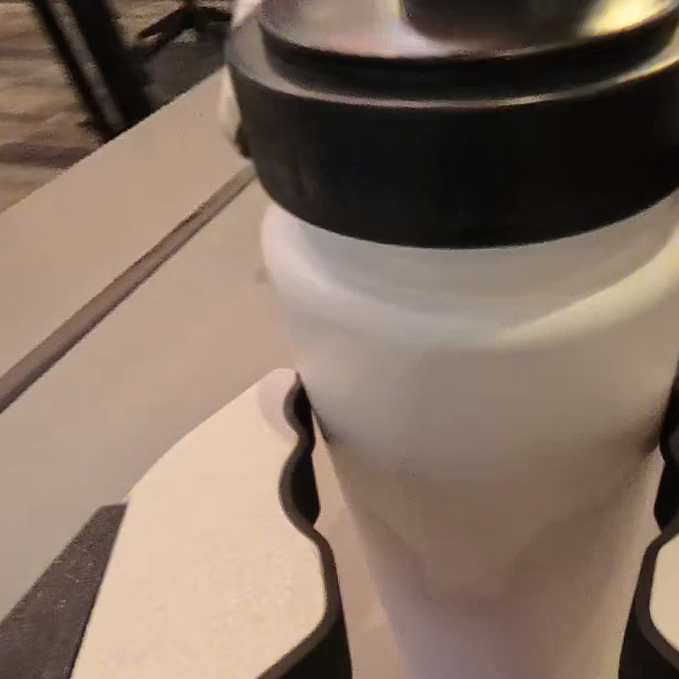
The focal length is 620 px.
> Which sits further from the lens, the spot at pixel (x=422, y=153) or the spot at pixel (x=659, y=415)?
The spot at pixel (x=659, y=415).
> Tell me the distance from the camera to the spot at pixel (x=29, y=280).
About 20 in.
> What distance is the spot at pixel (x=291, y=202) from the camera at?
About 3 in.
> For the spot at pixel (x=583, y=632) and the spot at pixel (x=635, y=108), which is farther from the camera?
The spot at pixel (x=583, y=632).
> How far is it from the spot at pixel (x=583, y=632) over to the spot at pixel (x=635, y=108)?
About 5 in.
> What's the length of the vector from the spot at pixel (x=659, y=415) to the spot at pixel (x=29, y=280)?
About 19 in.
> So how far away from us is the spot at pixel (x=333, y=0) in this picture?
About 3 in.
